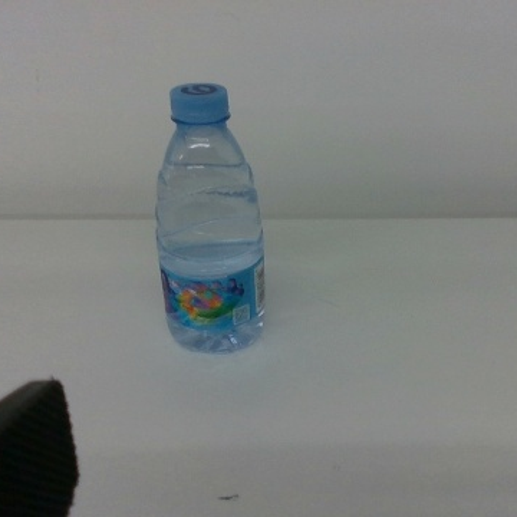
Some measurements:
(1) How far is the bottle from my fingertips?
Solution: 10.1 inches
